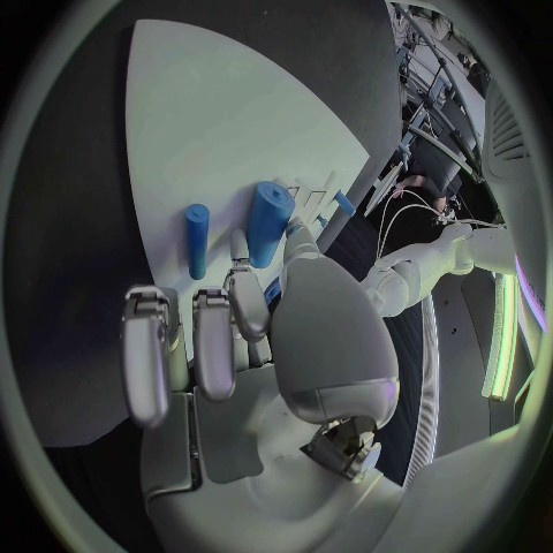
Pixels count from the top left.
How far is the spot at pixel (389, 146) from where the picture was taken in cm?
35 centimetres
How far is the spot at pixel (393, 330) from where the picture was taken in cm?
130 centimetres
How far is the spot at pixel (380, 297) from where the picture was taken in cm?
27 centimetres
